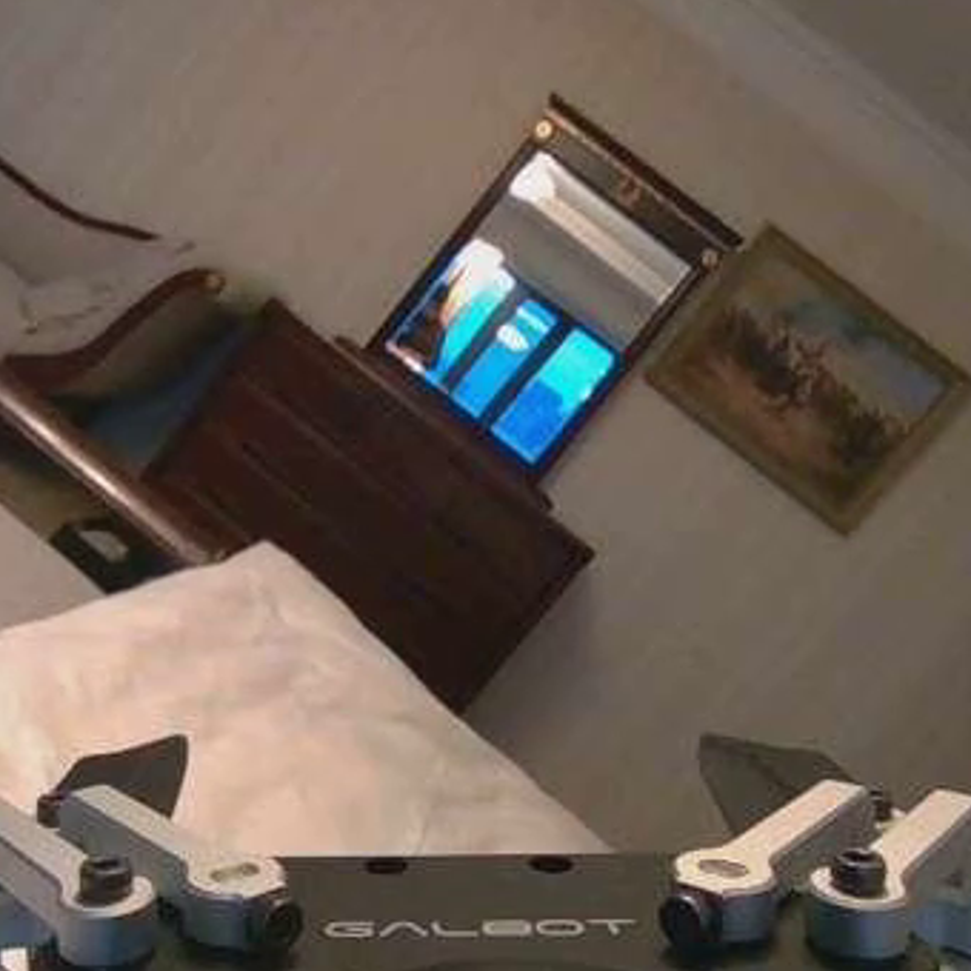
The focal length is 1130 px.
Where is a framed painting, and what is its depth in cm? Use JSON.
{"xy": [789, 364], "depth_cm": 346.5}
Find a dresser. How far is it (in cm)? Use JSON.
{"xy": [312, 449], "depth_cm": 315.2}
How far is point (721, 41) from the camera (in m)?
3.426
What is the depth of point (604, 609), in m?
3.581
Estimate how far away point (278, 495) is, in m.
3.174
